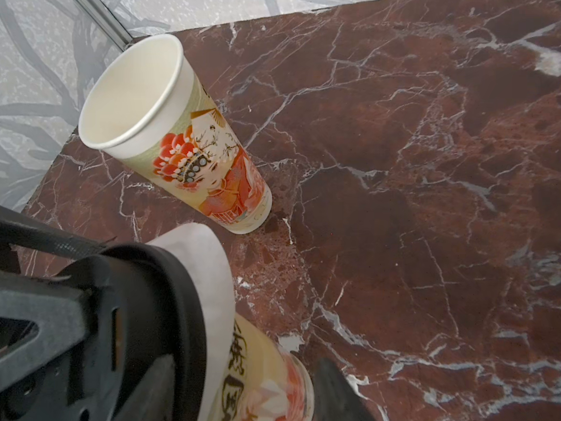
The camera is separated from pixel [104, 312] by ten centimetres.
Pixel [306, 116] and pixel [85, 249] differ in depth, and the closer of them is pixel [85, 249].
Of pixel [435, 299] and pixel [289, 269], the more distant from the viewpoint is pixel [289, 269].
